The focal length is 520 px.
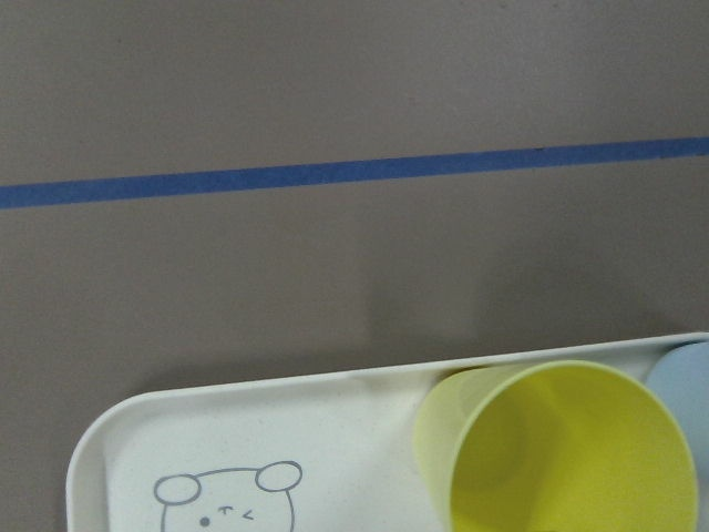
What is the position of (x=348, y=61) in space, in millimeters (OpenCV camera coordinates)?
(-3, -99, 245)

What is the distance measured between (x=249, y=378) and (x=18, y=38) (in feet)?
0.600

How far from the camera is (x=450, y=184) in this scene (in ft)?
0.799

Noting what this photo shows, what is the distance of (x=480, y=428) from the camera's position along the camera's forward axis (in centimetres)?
22.8

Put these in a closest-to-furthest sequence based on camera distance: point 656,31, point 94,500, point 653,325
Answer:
point 94,500 → point 653,325 → point 656,31

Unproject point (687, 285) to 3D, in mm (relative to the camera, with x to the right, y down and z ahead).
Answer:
(163, 8, 252)

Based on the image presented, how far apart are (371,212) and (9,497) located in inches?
7.49

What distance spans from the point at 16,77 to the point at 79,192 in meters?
0.059

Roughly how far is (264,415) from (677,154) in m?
0.238

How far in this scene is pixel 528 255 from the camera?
0.244m

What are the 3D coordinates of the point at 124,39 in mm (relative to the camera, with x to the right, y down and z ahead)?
(-105, -104, 233)

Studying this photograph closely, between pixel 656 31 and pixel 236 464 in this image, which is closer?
pixel 236 464

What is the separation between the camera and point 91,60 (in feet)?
0.755

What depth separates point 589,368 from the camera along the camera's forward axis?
0.606ft

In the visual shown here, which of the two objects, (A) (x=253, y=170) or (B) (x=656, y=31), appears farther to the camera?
(B) (x=656, y=31)

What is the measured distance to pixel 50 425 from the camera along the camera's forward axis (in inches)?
8.25

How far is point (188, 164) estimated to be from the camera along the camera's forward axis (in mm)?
230

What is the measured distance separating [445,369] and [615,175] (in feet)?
0.427

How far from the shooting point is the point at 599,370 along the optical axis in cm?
18.4

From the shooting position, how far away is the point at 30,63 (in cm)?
22.7

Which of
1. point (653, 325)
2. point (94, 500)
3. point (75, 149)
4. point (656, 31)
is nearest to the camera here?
point (94, 500)

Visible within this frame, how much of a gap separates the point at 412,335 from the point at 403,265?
3.2 centimetres

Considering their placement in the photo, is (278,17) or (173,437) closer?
(173,437)
